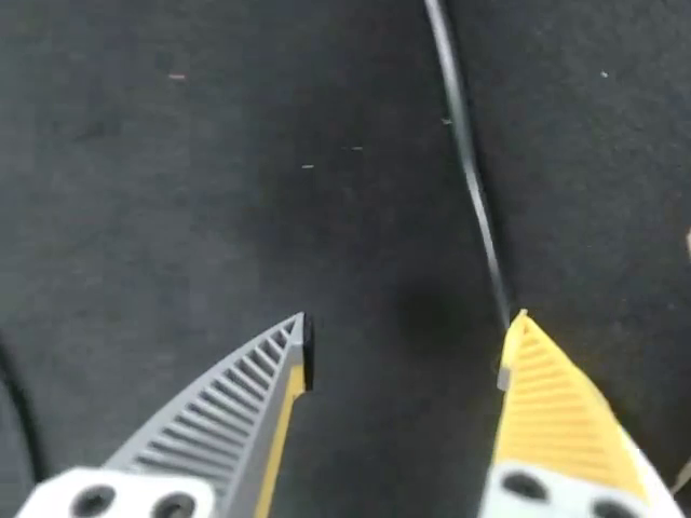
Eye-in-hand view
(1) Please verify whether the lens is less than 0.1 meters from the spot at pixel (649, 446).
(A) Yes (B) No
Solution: B
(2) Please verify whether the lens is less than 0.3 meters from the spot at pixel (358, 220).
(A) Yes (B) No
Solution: A
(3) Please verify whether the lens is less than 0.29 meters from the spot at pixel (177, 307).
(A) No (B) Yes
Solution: B
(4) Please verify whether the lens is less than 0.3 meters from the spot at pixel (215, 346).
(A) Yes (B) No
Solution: A
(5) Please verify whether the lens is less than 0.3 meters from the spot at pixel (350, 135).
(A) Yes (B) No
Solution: A
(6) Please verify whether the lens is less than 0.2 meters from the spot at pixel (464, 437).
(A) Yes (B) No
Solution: A
